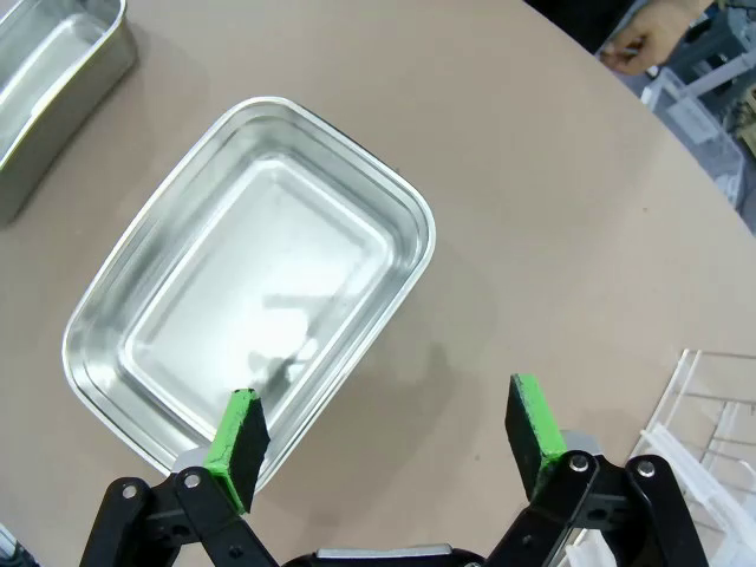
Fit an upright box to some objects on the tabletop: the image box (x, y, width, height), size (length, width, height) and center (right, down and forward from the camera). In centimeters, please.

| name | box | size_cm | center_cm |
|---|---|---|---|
| rectangular metal container | [63, 98, 372, 390] | [19.7, 13.5, 5.2] | [-7.6, 1.0, 21.7] |

